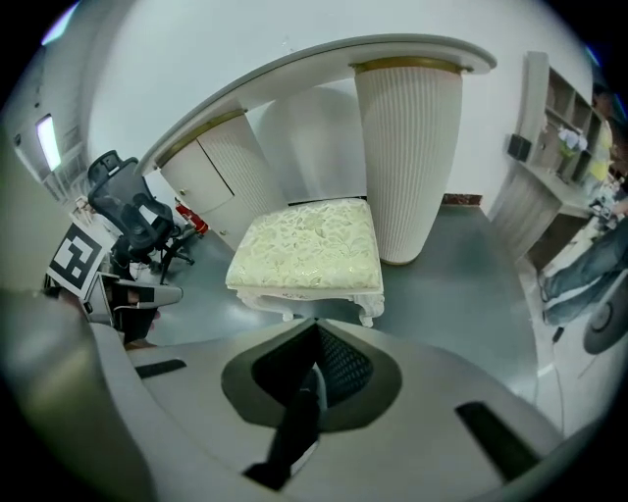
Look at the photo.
What depth does the camera see the stool @ column 309, row 244 at?
Answer: ~315 mm
How far away from the viewer does point column 414, row 327 sit?
Answer: ~495 mm
What's the depth to point column 449, row 231?
Answer: ~662 mm
